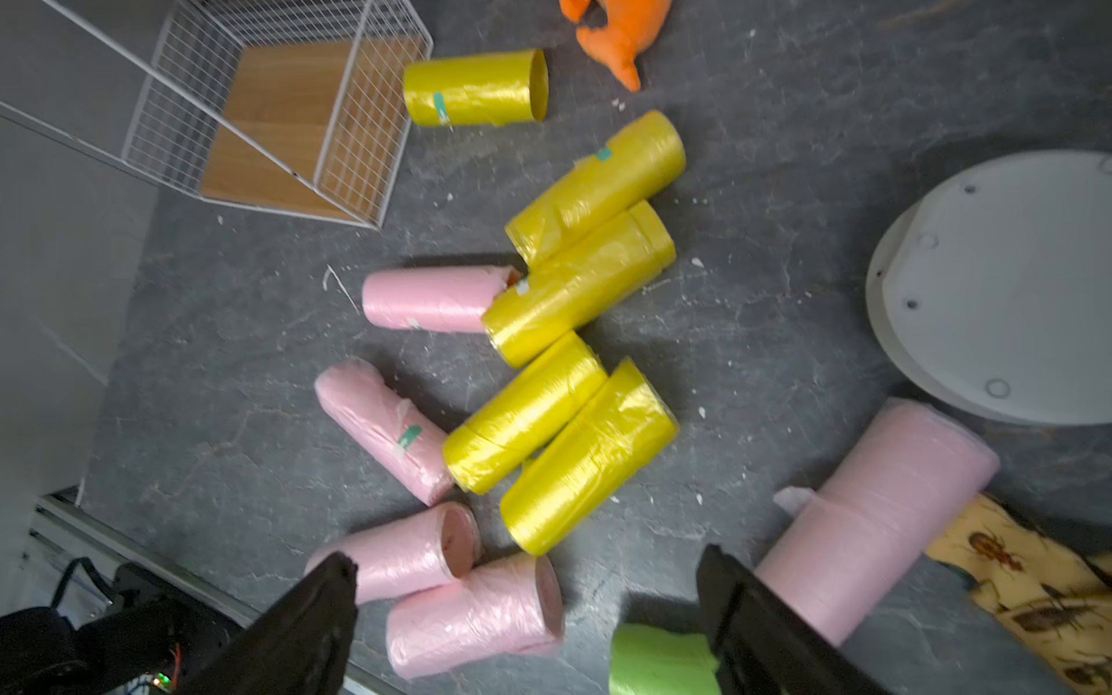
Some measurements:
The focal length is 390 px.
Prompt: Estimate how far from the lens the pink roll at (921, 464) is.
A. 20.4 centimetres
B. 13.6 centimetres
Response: A. 20.4 centimetres

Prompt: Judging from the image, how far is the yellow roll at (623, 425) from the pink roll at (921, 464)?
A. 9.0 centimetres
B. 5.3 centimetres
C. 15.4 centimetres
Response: C. 15.4 centimetres

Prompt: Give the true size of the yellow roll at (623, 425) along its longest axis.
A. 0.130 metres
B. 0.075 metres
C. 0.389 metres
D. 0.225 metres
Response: A. 0.130 metres

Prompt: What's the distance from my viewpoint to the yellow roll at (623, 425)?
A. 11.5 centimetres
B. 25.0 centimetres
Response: B. 25.0 centimetres

